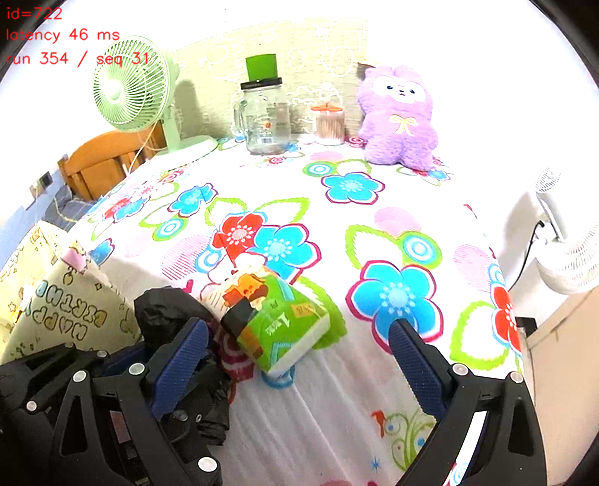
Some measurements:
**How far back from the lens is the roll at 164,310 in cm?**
11.7 cm

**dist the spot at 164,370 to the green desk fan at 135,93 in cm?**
44.3 cm

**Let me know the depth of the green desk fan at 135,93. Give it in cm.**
25.0 cm

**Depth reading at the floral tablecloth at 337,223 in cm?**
23.3 cm

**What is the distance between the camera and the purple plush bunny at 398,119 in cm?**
28.8 cm

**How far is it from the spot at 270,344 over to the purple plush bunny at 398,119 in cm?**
35.6 cm

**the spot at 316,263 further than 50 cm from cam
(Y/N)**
N

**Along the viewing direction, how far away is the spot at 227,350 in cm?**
14.7 cm

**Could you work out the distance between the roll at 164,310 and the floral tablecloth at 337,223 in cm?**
17.9 cm

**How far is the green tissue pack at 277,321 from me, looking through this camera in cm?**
13.2 cm

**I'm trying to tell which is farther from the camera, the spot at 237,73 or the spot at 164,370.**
The spot at 237,73

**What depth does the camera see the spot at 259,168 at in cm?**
34.5 cm

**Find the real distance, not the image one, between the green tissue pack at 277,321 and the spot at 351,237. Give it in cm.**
12.1 cm

